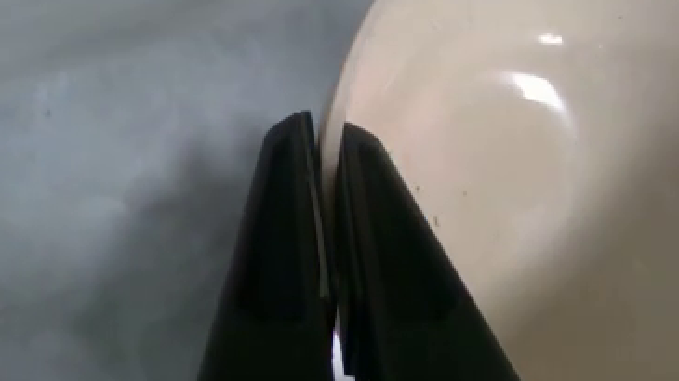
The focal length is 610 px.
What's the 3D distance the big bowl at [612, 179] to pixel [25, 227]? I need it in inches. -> About 24.0 inches
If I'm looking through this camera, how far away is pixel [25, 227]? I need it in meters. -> About 0.627 meters
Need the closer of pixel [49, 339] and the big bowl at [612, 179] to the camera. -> The big bowl at [612, 179]
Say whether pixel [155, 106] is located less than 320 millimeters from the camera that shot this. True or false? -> False
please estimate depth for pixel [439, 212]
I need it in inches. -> About 6.9 inches
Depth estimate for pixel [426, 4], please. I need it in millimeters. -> About 146 millimeters
